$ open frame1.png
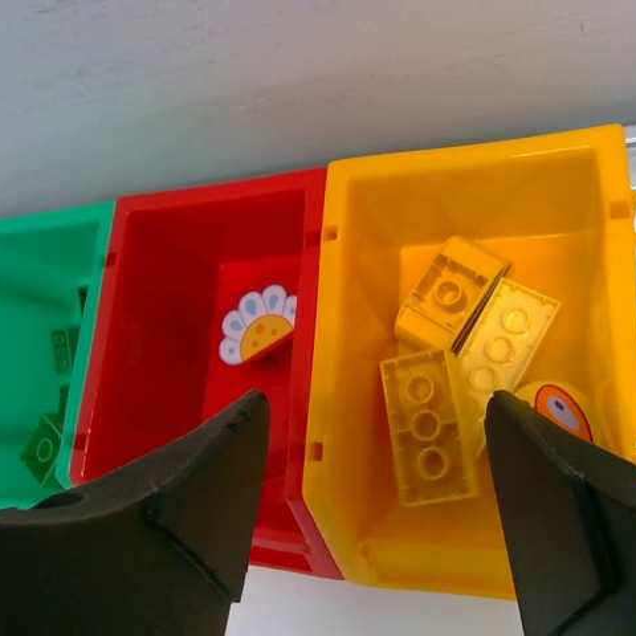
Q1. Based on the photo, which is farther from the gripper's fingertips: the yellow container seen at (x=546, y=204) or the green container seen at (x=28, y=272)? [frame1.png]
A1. The green container

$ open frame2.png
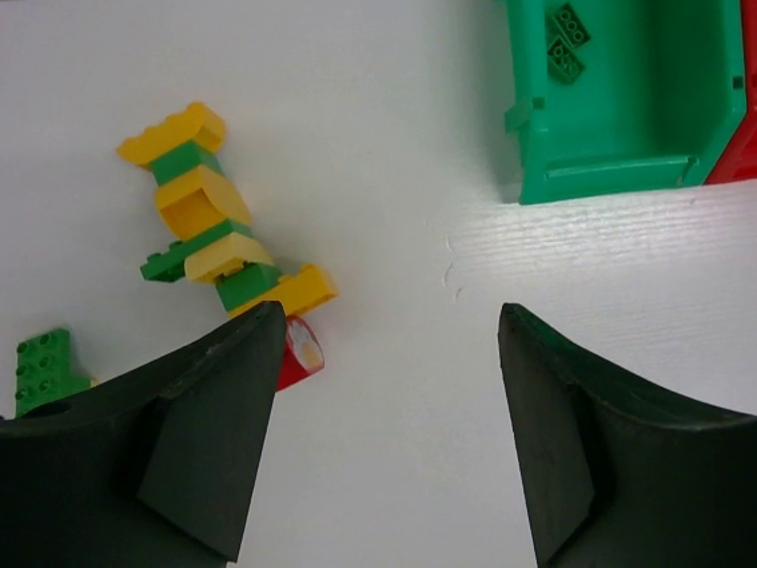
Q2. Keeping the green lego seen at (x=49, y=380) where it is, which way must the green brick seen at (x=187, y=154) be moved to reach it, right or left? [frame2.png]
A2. Left

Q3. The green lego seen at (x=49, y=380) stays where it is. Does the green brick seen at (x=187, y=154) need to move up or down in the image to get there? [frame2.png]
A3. Down

